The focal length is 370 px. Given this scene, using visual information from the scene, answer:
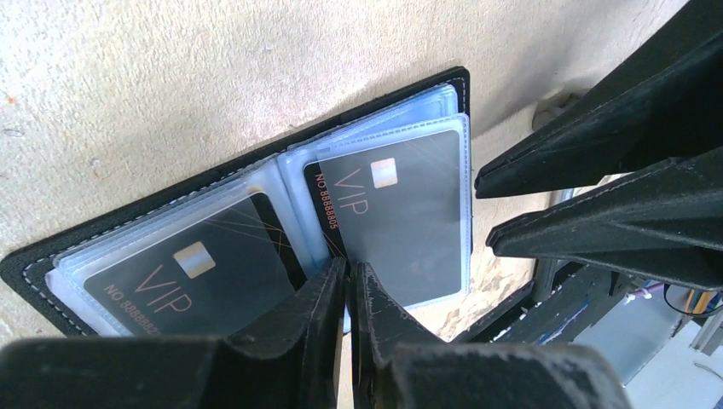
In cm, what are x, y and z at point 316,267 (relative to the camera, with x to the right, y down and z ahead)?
(-1.9, 2.3, 14.0)

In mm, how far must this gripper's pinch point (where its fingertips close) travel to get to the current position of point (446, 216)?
46

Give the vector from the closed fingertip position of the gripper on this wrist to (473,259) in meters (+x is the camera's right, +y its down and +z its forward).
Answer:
(0.072, 0.007, 0.072)

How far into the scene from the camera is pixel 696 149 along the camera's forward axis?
0.138 metres

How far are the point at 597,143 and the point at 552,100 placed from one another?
0.068 meters

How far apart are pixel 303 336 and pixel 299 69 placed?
0.079 meters

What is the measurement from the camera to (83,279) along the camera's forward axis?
9.8 cm

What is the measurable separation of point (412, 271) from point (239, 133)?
94 millimetres

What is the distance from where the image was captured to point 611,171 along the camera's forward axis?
0.147m

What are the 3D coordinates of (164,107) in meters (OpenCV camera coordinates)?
(-0.054, -0.027, 0.097)

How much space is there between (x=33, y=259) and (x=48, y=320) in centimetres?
2.2

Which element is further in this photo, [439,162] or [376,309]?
[439,162]

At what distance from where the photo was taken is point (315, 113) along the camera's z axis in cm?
12.1

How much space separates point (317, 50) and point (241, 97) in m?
0.027

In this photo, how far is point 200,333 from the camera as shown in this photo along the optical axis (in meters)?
0.123

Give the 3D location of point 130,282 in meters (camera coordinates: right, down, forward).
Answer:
(-0.068, 0.021, 0.104)

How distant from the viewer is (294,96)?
11.5cm

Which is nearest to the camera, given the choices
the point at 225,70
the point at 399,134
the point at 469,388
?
the point at 469,388

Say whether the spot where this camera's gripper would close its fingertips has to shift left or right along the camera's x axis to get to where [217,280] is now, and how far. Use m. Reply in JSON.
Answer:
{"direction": "left", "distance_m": 0.040}

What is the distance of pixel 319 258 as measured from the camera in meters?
0.140

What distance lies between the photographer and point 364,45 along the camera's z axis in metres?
0.120

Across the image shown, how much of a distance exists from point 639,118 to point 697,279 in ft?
0.201

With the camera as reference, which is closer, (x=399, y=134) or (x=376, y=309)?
(x=376, y=309)

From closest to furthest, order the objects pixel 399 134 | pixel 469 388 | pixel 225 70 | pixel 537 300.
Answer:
pixel 469 388 → pixel 225 70 → pixel 399 134 → pixel 537 300

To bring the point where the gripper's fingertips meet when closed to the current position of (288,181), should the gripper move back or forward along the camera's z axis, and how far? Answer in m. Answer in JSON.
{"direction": "back", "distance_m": 0.028}

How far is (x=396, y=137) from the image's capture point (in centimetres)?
13.0
